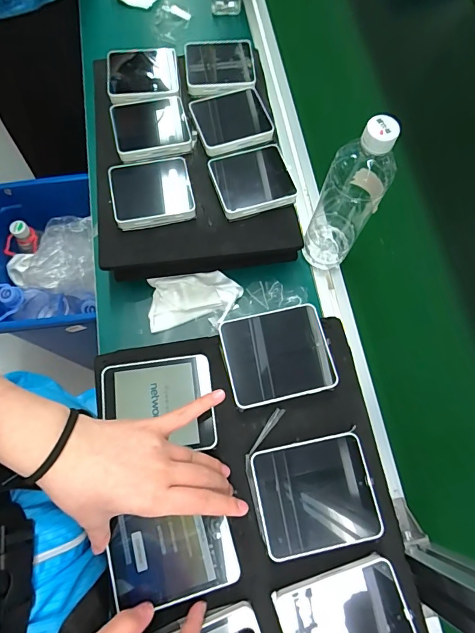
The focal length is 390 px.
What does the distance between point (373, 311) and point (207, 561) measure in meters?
0.422

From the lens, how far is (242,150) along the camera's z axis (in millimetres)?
529

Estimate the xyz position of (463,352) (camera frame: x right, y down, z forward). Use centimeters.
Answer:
(33.4, 5.3, 58.1)

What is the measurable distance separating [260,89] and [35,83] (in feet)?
2.210

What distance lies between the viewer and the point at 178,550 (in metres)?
0.315

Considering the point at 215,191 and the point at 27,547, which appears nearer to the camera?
the point at 27,547

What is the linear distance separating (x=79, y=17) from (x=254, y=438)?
0.857m

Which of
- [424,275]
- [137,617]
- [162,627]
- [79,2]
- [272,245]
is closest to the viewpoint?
[137,617]

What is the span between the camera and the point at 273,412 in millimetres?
368

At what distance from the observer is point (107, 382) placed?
1.178ft

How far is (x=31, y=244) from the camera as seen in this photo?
2.749 feet

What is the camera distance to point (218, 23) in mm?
737

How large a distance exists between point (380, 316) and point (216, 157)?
33.4cm

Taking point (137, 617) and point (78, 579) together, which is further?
point (78, 579)

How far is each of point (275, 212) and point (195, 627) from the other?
43.0 cm

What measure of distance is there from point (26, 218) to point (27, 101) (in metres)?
0.404

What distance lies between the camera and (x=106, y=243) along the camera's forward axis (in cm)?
48.8

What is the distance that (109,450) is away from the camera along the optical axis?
273mm

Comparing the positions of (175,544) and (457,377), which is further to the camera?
(457,377)

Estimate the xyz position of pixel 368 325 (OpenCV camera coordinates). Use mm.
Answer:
(201, 13, 602)

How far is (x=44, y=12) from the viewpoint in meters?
0.719

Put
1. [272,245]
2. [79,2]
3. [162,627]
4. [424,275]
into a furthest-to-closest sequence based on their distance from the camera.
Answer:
[79,2]
[424,275]
[272,245]
[162,627]

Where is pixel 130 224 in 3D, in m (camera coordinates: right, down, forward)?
(-0.131, -0.112, 0.481)
